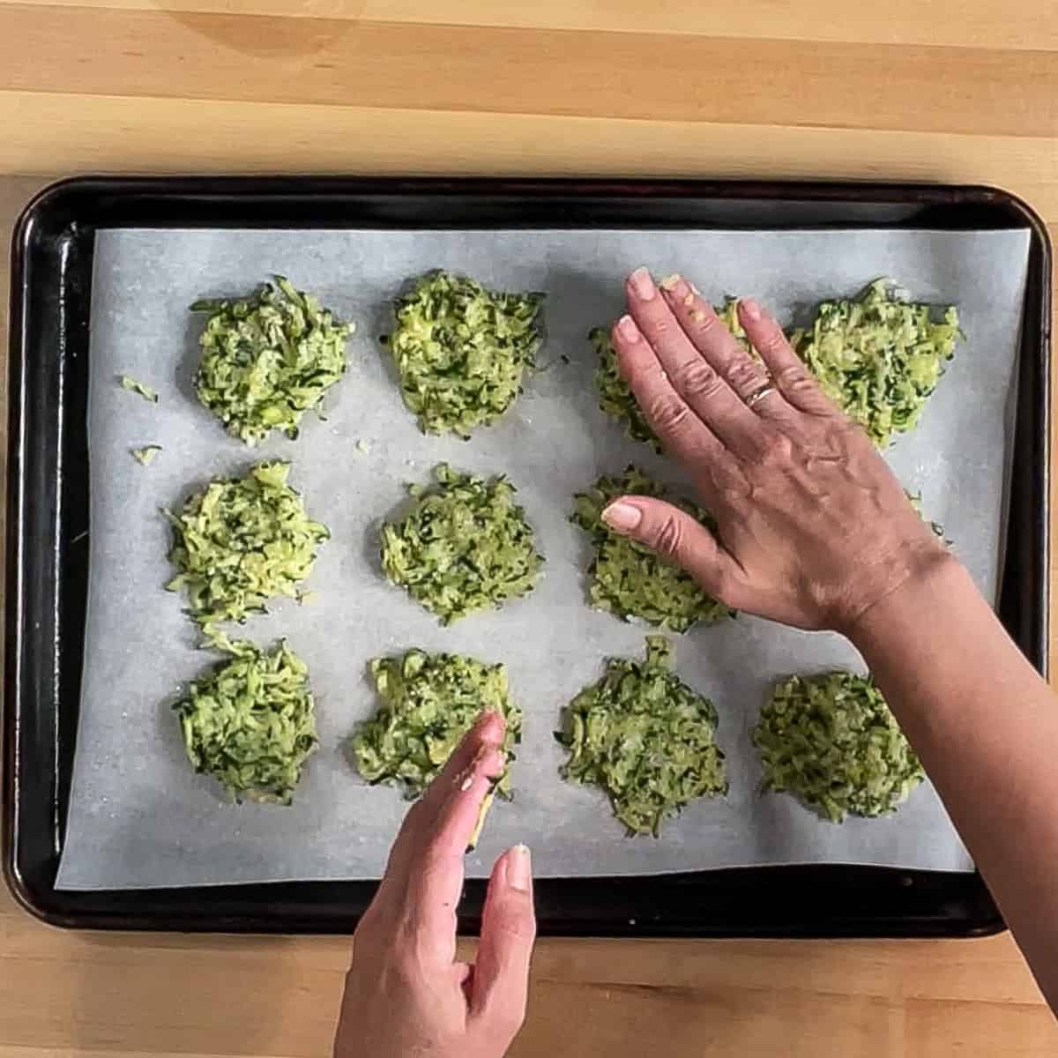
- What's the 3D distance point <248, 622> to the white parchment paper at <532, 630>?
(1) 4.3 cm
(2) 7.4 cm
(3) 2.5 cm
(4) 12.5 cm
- 4
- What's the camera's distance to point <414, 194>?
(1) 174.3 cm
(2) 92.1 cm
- 2
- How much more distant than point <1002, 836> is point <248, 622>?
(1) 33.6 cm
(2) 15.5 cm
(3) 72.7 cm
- 2
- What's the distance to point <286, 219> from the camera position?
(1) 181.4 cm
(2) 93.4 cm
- 2
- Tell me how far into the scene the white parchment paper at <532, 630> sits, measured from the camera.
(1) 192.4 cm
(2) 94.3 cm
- 2
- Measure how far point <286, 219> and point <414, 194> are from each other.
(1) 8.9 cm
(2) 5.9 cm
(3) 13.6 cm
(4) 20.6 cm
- 2
